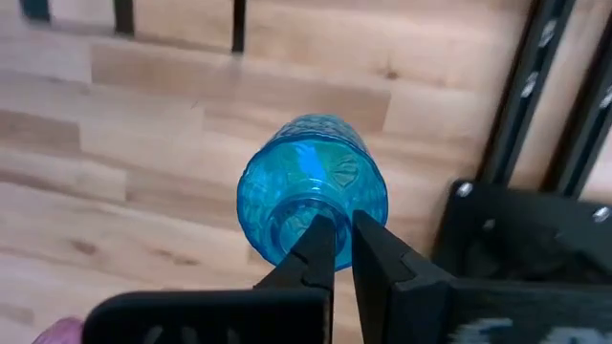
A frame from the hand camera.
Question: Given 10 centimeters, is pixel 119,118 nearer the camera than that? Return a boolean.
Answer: False

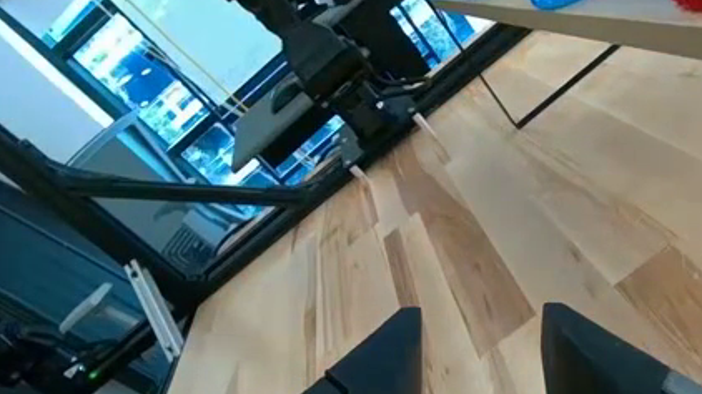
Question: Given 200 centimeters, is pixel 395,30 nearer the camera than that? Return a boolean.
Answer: True

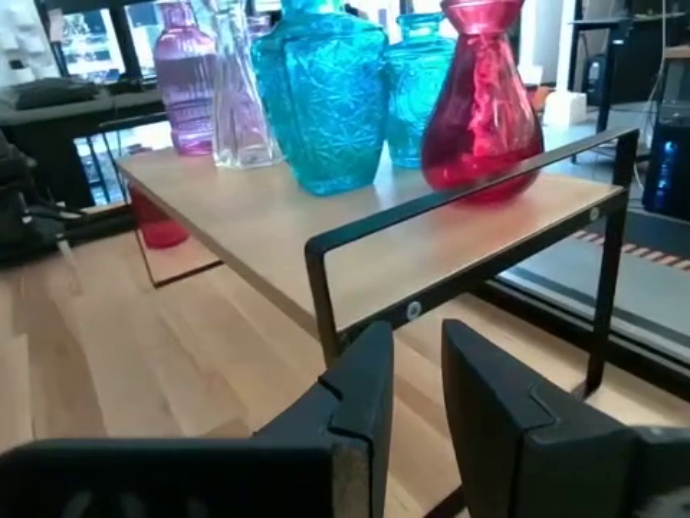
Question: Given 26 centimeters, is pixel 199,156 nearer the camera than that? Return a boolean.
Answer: False

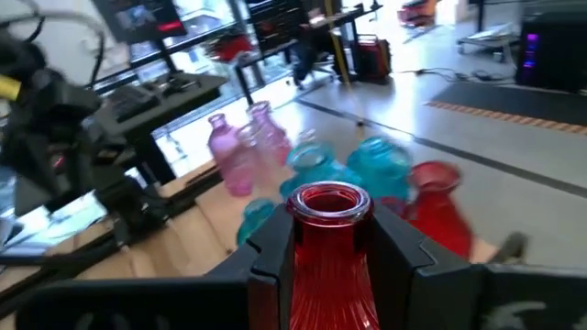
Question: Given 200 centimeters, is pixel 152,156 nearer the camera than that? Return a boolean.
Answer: True

